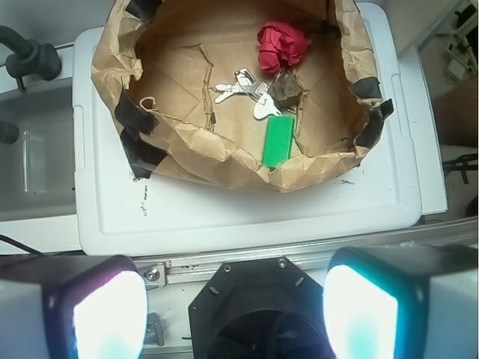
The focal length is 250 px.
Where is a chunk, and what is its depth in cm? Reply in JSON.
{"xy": [284, 89], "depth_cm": 26.6}
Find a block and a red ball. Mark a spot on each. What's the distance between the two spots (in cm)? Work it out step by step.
Block: at (278, 140), depth ≈ 27.7 cm
Red ball: at (281, 45), depth ≈ 26.7 cm
Gap in the image plane ≈ 10.5 cm
Depth gap = 27.7 − 26.7 = 1.0 cm
Distance = √(gap in the image plane² + depth gap²) = √(10.5² + 1.0²) = 10.5 cm
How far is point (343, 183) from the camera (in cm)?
27.9
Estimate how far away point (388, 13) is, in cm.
28.1
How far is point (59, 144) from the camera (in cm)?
30.6
